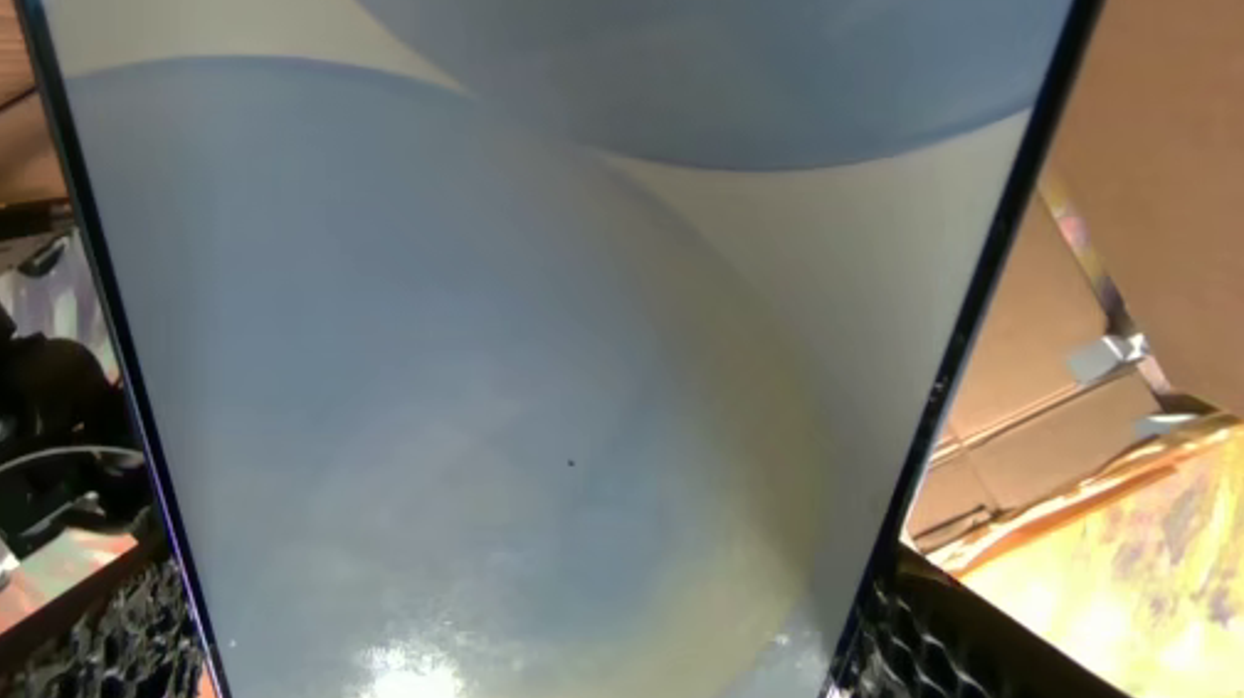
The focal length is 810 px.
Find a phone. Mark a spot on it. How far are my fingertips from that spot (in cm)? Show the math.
Where the fingertips would meet: at (532, 570), depth ≈ 9.5 cm
Phone: at (551, 124), depth ≈ 6.2 cm
Ahead = object depth - fingertip depth = 6.2 - 9.5 = -3.3 cm
Right of the fingertips ≈ 0.2 cm
Down from the fingertips ≈ -4.6 cm
Distance = √(ahead² + right² + down²) = √((-3.3)² + 0.2² + (-4.6)²) = 5.7 cm
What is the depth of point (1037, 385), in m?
0.967
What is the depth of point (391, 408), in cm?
7.5
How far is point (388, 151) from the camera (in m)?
0.063
